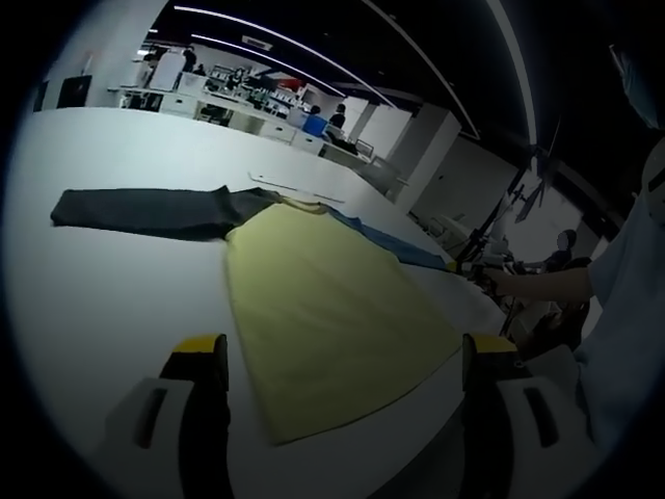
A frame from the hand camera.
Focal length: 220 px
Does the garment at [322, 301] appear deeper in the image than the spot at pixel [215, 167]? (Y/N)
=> N
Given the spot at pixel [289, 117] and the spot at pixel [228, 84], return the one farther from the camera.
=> spot at pixel [228, 84]
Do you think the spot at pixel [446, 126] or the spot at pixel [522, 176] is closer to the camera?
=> spot at pixel [522, 176]
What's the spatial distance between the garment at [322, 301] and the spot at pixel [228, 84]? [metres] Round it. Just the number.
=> 5.8
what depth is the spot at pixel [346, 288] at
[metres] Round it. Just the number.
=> 0.3
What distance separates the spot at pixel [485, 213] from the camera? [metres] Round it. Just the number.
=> 4.1
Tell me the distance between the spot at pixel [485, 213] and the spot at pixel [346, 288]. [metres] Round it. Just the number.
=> 5.0
